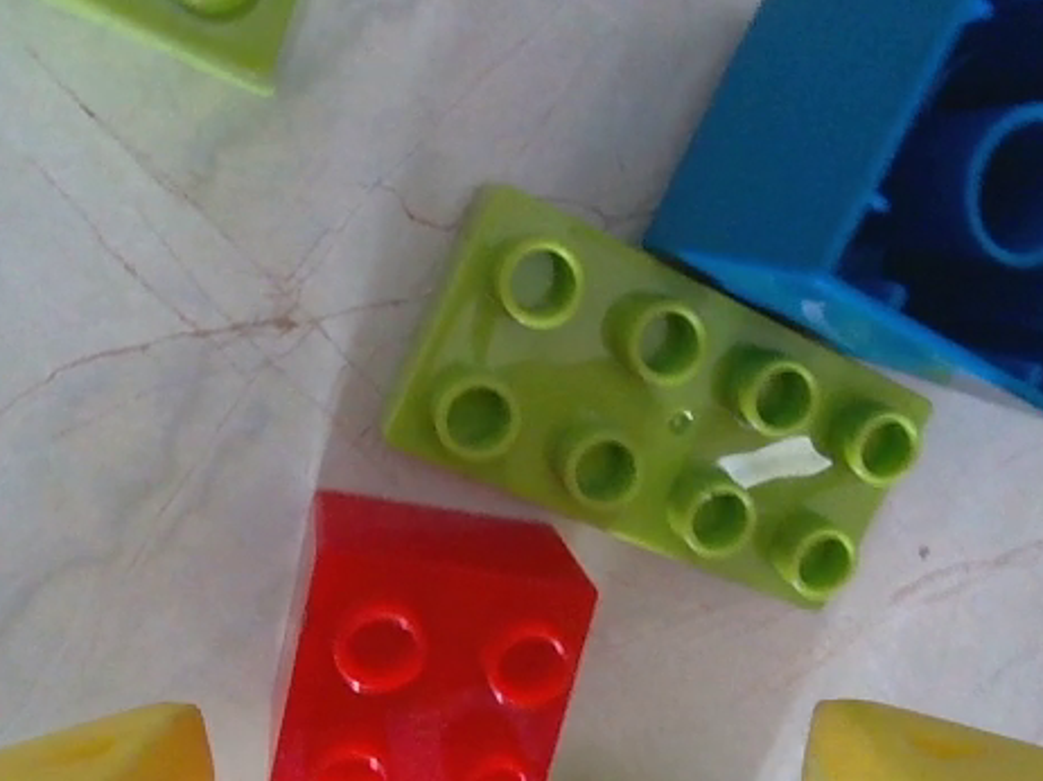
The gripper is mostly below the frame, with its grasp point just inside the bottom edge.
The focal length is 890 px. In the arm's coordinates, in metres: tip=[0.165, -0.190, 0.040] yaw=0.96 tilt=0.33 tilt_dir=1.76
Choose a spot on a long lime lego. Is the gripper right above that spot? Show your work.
Long lime lego: pixel (660, 400)
Spot straight below the gripper: (507, 749)
Gap right in the picture ≈ 0.022 m
Gap up in the picture ≈ 0.034 m
Picture right, in the arm's axes = (cos(yaw), sin(yaw)) = (cos(0.96), sin(0.96)) = (0.574, 0.819)
Picture up, in the arm's axes = (-sin(yaw), cos(yaw)) = (-0.819, 0.574)
Move = gap right × picture right + gap up × picture up = 0.022 × (0.574, 0.819) + 0.034 × (-0.819, 0.574) = (-0.015, 0.038) m
New position = tip + move = (0.165, -0.190) + (-0.015, 0.038) = (0.150, -0.152) m
Distance to move = √((-0.015)² + 0.038²) = 0.041 m
Lined up (within 0.02 m)? 0.041 ≥ 0.02, so no
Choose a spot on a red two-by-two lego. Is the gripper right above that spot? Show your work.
Red two-by-two lego: pixel (434, 660)
Spot straight below the gripper: (507, 749)
Gap right in the picture ≈ -0.007 m
Gap up in the picture ≈ 0.011 m
Picture right, in the arm's axes = (cos(yaw), sin(yaw)) = (cos(0.96), sin(0.96)) = (0.574, 0.819)
Picture up, in the arm's axes = (-sin(yaw), cos(yaw)) = (-0.819, 0.574)
Move = gap right × picture right + gap up × picture up = -0.007 × (0.574, 0.819) + 0.011 × (-0.819, 0.574) = (-0.013, 0.001) m
New position = tip + move = (0.165, -0.190) + (-0.013, 0.001) = (0.152, -0.189) m
Distance to move = √((-0.013)² + 0.001²) = 0.013 m
Lined up (within 0.02 m)? 0.013 < 0.02, so yes
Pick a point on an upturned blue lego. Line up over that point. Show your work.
Upturned blue lego: pixel (965, 150)
Spot straight below the gripper: (507, 749)
Gap right in the picture ≈ 0.035 m
Gap up in the picture ≈ 0.060 m
Picture right, in the arm's axes = (cos(yaw), sin(yaw)) = (cos(0.96), sin(0.96)) = (0.574, 0.819)
Picture up, in the arm's axes = (-sin(yaw), cos(yaw)) = (-0.819, 0.574)
Move = gap right × picture right + gap up × picture up = 0.035 × (0.574, 0.819) + 0.060 × (-0.819, 0.574) = (-0.029, 0.063) m
New position = tip + move = (0.165, -0.190) + (-0.029, 0.063) = (0.136, -0.127) m
Distance to move = √((-0.029)² + 0.063²) = 0.069 m
Lined up already (within 0.02 m)? 0.069 ≥ 0.02, so no
